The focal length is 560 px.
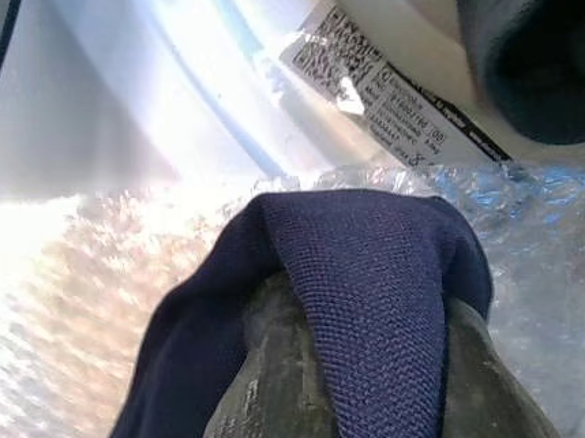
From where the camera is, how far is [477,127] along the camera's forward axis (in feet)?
0.528

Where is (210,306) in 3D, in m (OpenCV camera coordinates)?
(-0.016, 0.018, 0.111)

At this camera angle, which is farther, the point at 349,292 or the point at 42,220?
the point at 42,220

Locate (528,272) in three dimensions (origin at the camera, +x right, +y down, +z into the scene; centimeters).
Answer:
(6.5, 1.5, 15.1)

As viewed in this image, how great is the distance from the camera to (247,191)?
17.1cm

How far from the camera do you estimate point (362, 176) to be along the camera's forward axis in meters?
0.169

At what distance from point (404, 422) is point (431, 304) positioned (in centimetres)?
1.7

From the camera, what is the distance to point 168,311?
0.124m

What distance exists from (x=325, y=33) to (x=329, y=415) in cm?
14.2

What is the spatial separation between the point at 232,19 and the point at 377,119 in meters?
0.055

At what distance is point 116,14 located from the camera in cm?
17.8

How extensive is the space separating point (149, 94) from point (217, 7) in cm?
3.5

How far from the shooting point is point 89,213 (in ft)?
0.556

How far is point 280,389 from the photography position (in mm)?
61

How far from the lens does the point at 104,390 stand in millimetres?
176

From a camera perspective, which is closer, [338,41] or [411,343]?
[411,343]

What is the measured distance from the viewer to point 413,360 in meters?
0.062

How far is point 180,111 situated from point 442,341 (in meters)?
0.128

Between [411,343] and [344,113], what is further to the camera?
[344,113]

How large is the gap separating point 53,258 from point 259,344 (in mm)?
120

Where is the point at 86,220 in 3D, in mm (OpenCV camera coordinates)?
(-62, 1, 169)
